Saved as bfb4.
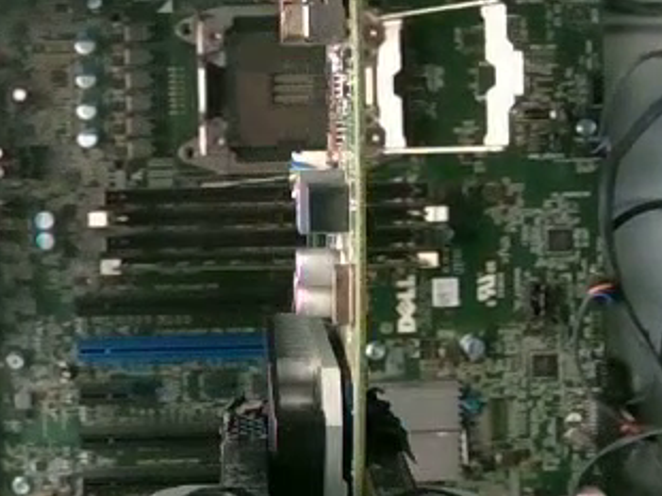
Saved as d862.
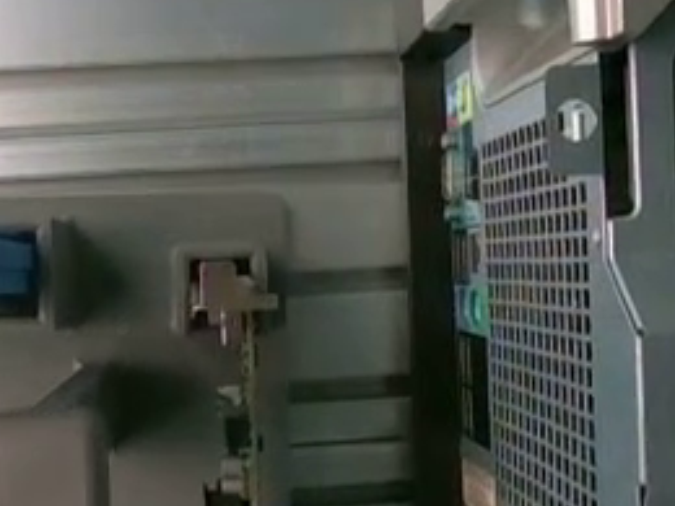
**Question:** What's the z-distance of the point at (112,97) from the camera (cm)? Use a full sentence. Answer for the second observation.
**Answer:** The point at (112,97) lies at roughly 37.2 cm from the camera.

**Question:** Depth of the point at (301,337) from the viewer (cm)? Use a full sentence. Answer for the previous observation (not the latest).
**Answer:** The distance between the lens and the point at (301,337) is 15.2 cm.

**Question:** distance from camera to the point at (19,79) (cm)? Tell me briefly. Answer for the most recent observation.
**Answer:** The point at (19,79) sits 36.8 cm from the camera.

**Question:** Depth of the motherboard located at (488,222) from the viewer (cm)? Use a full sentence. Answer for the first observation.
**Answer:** Along the camera's viewing axis, the motherboard located at (488,222) is 39.1 cm out.

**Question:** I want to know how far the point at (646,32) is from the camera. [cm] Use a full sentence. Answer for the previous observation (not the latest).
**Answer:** From the lens, the point at (646,32) is about 40.1 cm away.

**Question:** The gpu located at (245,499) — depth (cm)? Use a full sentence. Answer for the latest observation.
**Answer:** The distance between the lens and the gpu located at (245,499) is 30.0 cm.

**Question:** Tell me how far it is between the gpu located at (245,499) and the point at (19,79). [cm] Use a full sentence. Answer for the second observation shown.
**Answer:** Measured in 3D, the distance from the gpu located at (245,499) to the point at (19,79) is 17.7 cm.

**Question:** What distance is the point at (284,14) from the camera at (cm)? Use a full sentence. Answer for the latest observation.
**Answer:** The camera is separated from the point at (284,14) by 38.0 cm.

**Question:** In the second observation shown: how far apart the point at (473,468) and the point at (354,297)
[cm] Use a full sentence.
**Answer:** Measured in 3D, the distance from the point at (473,468) to the point at (354,297) is 7.6 cm.

